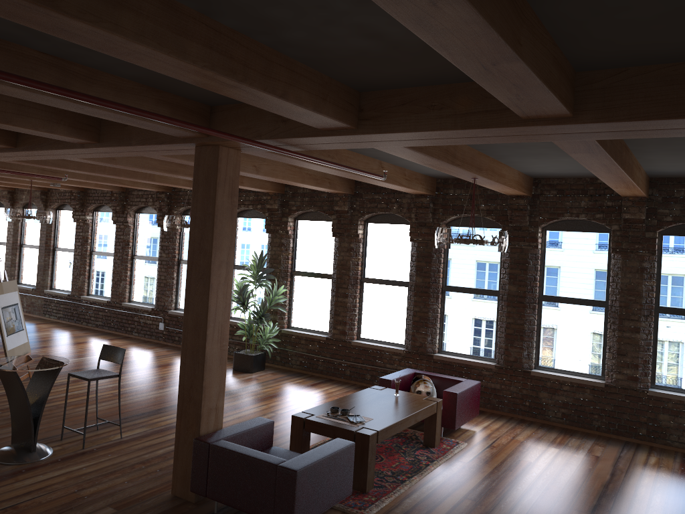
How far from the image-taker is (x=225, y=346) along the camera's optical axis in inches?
209

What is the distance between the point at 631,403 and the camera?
7612mm

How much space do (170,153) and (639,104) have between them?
426 centimetres

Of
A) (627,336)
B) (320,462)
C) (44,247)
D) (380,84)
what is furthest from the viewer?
(44,247)

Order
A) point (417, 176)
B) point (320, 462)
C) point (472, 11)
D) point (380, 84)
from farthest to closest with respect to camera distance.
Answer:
point (417, 176)
point (320, 462)
point (380, 84)
point (472, 11)

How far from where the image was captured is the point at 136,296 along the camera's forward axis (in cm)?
1299

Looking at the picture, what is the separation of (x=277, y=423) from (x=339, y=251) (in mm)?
3436

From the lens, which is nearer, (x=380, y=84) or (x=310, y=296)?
(x=380, y=84)

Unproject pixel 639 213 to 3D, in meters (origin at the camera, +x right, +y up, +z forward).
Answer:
(3.75, 0.20, 7.48)

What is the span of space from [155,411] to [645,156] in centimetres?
649

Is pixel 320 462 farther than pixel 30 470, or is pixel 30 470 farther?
pixel 30 470

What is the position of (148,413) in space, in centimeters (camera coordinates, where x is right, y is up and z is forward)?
(-244, -232, 746)

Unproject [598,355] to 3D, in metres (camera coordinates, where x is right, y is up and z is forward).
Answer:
(3.46, -1.70, 8.01)

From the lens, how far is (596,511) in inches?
213

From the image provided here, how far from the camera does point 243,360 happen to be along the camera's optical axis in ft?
33.1

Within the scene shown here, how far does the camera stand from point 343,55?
3451 mm

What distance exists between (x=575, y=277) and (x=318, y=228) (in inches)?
173

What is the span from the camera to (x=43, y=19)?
2389 mm

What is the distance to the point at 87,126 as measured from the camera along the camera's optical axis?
5.68m

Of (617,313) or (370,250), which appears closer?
(617,313)

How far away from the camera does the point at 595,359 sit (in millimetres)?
8024

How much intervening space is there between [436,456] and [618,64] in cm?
473

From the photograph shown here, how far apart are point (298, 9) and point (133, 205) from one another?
36.0ft
